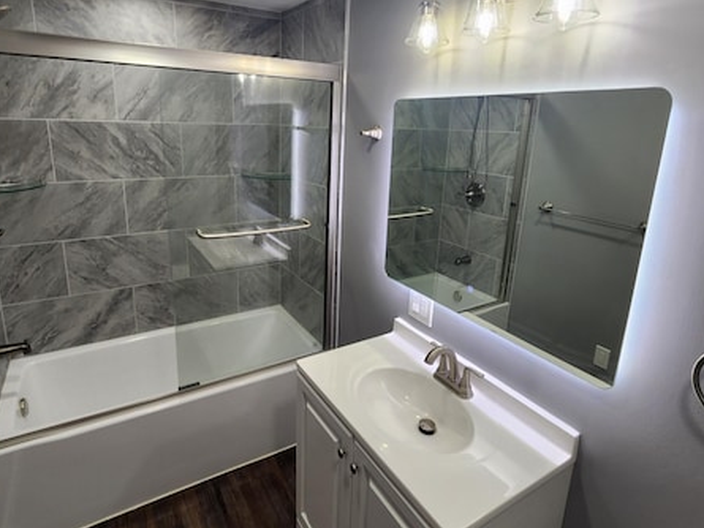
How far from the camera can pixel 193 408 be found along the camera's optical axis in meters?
1.94

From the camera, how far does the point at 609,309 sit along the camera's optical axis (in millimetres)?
1121

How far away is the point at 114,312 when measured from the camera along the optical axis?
8.20 ft

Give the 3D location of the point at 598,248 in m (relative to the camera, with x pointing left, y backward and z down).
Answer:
(-0.66, -1.13, -0.05)

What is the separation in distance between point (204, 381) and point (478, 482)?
1.39m

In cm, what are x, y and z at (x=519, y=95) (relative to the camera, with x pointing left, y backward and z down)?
(-50, -121, -51)

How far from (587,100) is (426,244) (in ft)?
2.61

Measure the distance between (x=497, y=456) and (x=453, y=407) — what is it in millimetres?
241

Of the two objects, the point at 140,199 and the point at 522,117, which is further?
the point at 140,199

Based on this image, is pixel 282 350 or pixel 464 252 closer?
pixel 464 252

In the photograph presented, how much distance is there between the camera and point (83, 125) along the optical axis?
6.91 feet

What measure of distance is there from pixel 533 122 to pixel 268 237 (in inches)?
62.3

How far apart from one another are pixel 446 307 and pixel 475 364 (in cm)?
22

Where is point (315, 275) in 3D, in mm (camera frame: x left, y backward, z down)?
(215, -2375, 55)

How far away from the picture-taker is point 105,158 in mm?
2211

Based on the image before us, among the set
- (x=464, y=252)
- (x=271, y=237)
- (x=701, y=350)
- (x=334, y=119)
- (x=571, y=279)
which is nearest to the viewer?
(x=701, y=350)

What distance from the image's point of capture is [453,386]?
146cm

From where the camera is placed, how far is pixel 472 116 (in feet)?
4.56

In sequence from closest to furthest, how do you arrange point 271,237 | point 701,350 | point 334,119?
point 701,350 < point 334,119 < point 271,237

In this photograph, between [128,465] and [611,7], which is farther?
[128,465]

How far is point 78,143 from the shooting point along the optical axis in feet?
6.96

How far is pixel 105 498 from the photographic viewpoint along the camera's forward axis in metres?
1.82

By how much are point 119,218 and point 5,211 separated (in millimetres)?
522
